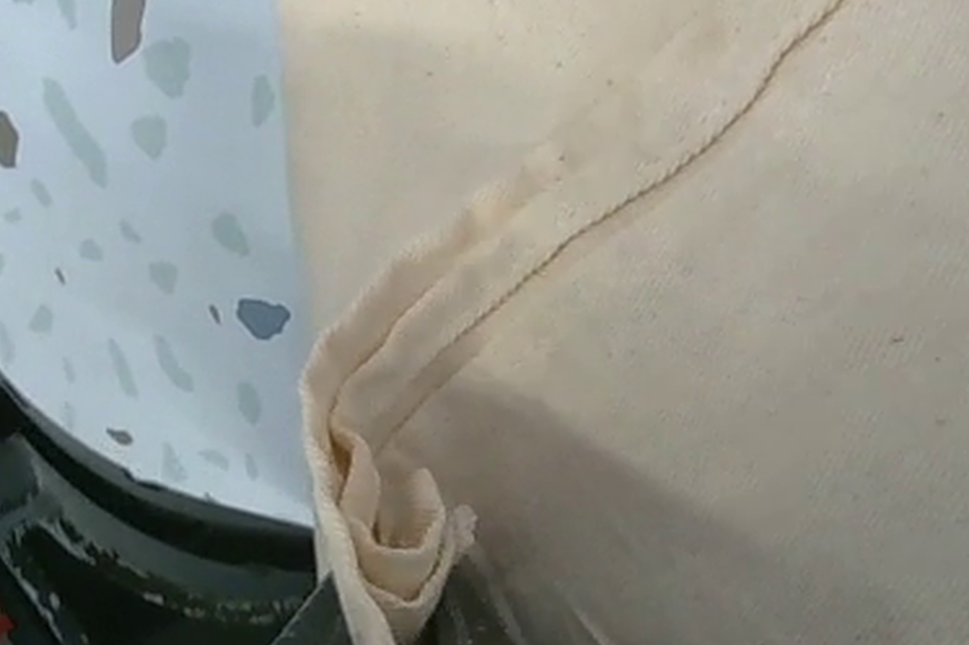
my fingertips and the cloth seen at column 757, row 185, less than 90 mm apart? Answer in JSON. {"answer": true}
